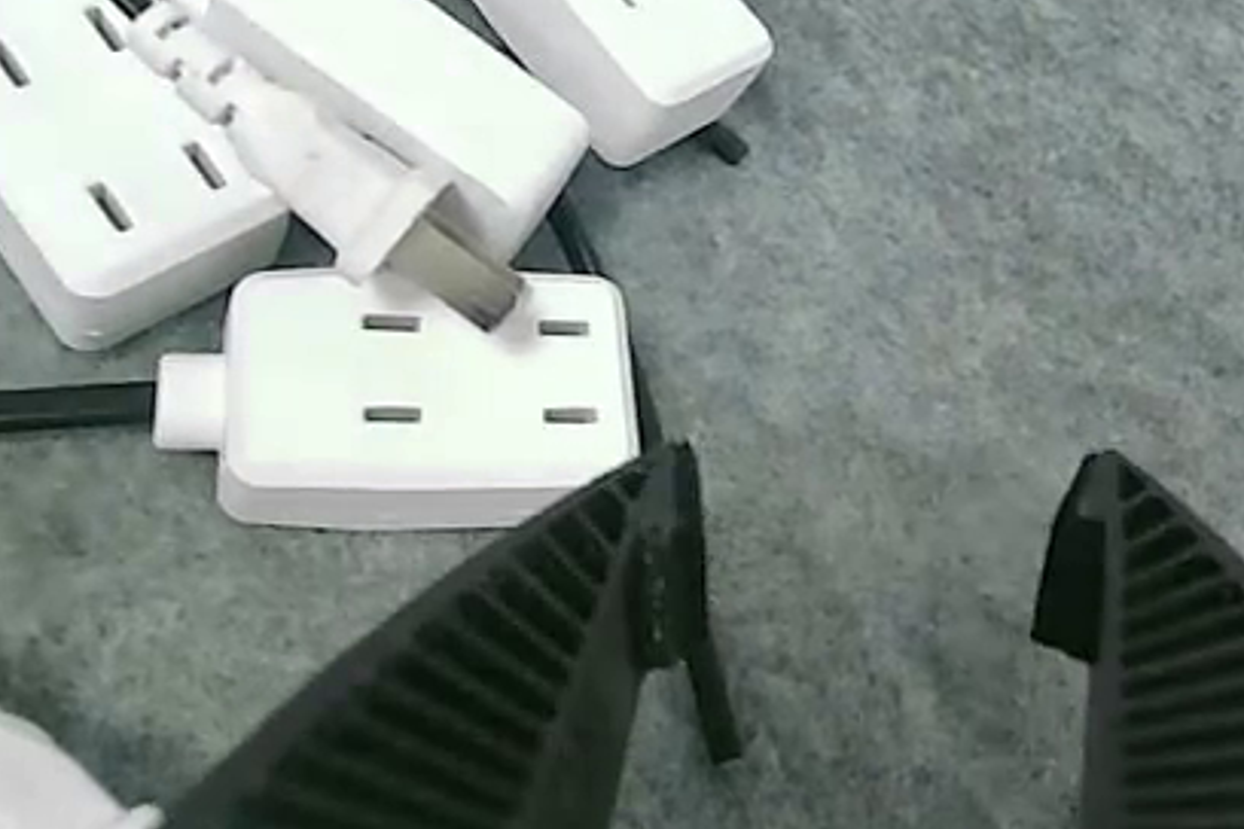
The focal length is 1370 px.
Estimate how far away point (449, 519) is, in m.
0.171
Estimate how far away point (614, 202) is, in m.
0.206
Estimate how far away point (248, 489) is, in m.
0.155
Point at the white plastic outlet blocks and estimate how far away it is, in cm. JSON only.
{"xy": [394, 388], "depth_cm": 16.2}
